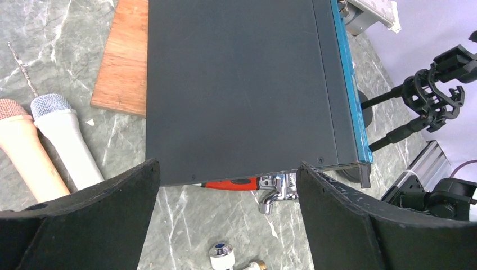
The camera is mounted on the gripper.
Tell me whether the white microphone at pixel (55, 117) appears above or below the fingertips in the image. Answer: Above.
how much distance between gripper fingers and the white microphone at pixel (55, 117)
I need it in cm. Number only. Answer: 28.1
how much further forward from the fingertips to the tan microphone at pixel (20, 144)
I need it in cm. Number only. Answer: 9.4
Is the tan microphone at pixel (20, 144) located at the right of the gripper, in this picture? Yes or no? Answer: No.
